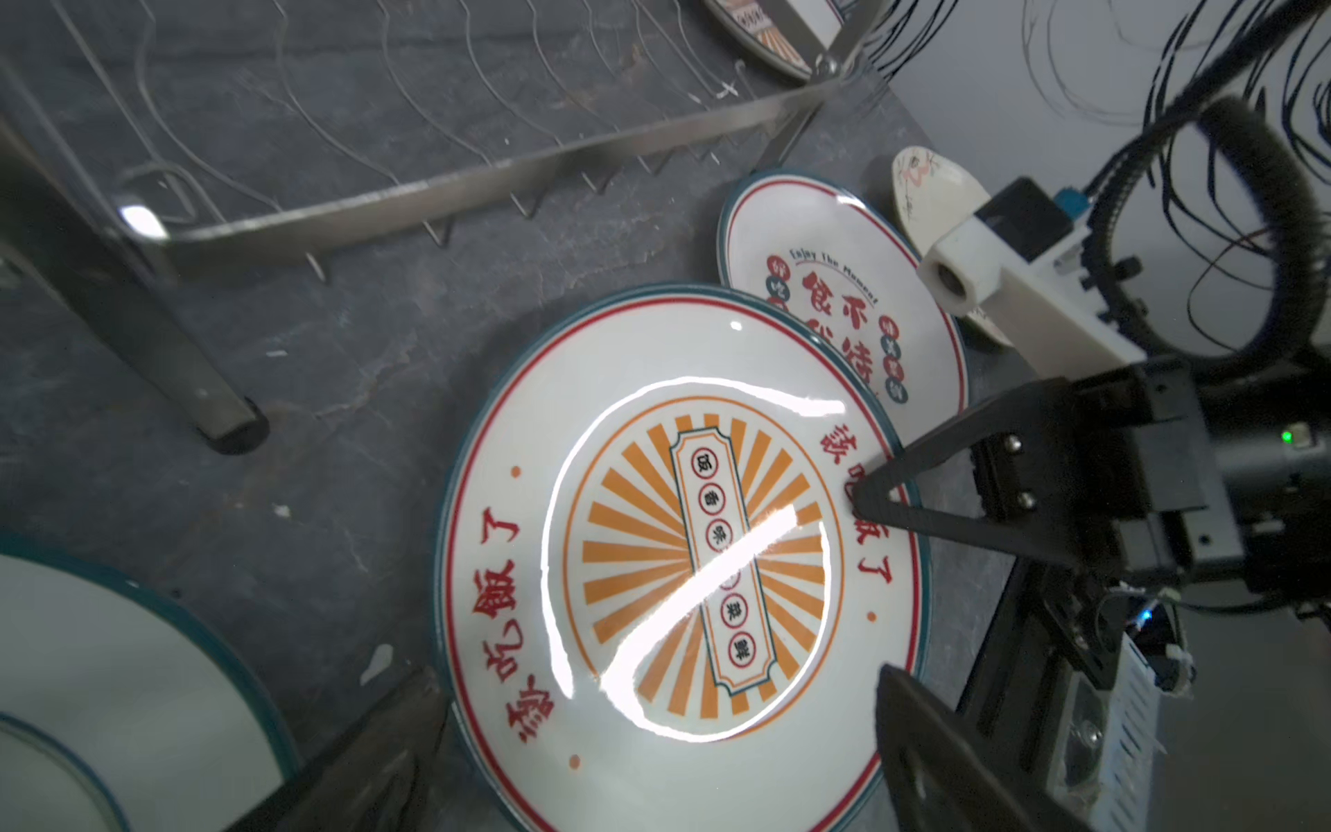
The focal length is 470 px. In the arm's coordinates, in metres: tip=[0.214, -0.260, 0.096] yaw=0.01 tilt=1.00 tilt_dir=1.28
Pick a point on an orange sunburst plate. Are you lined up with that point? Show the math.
Orange sunburst plate: at (676, 562)
Going straight down, the gripper lands at: (563, 685)
Error right in the picture ≈ 0.039 m
Error up in the picture ≈ 0.040 m
Picture right, in the arm's axes = (cos(yaw), sin(yaw)) = (cos(0.01), sin(0.01)) = (1.000, 0.010)
Picture up, in the arm's axes = (-sin(yaw), cos(yaw)) = (-0.010, 1.000)
Move = error right × picture right + error up × picture up = 0.039 × (1.000, 0.010) + 0.040 × (-0.010, 1.000) = (0.039, 0.040) m
Target = tip + move = (0.214, -0.260) + (0.039, 0.040) = (0.253, -0.220) m
Distance to move = √(0.039² + 0.040²) = 0.056 m
Lined up (within 0.02 m)? 0.056 ≥ 0.02, so no
